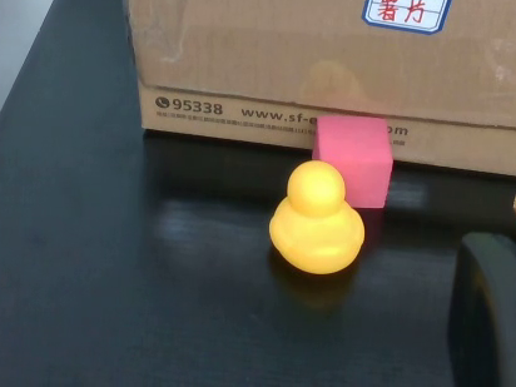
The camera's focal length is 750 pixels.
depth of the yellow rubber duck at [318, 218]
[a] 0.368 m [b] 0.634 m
a
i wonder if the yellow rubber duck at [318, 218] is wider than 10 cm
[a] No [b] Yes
a
